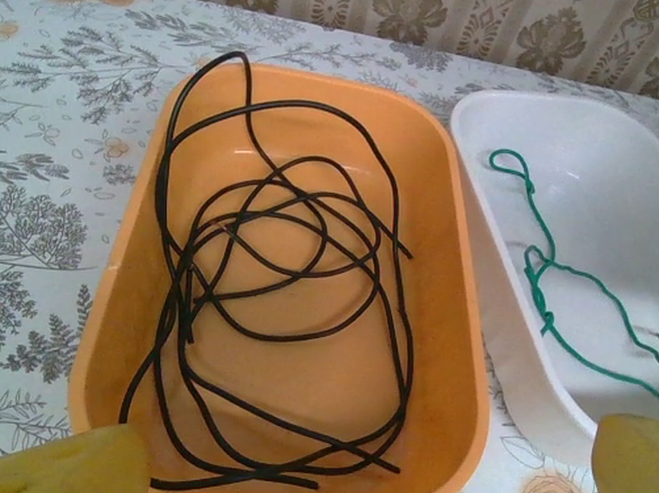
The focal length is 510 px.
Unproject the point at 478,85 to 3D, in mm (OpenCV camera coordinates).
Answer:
(134, -144, 455)

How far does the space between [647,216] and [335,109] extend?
23.1 centimetres

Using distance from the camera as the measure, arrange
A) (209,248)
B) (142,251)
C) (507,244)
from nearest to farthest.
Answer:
(142,251), (209,248), (507,244)

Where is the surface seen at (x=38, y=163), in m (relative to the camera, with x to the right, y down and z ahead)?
(-0.176, -0.051, 0.321)

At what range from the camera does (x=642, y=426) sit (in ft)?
0.259

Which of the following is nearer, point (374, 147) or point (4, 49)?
point (374, 147)

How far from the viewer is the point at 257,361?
0.268 m

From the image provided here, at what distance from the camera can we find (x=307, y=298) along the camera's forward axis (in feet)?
0.962

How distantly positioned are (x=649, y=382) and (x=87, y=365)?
0.309 metres

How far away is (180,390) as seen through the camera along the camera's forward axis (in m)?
0.251

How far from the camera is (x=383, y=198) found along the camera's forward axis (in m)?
0.342

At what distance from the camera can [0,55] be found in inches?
14.52

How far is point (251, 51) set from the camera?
1.387 ft

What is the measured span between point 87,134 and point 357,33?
0.265 m

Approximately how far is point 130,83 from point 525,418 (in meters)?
0.340

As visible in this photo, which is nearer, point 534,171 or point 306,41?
point 534,171

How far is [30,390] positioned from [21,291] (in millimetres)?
55

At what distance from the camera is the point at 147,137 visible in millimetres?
349

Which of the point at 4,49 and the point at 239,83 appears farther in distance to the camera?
the point at 4,49

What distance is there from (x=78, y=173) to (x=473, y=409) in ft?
0.875

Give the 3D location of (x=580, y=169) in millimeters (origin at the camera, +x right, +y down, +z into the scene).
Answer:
(196, -60, 387)

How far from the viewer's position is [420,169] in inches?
12.64

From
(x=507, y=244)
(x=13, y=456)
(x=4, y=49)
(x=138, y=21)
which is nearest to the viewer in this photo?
(x=13, y=456)
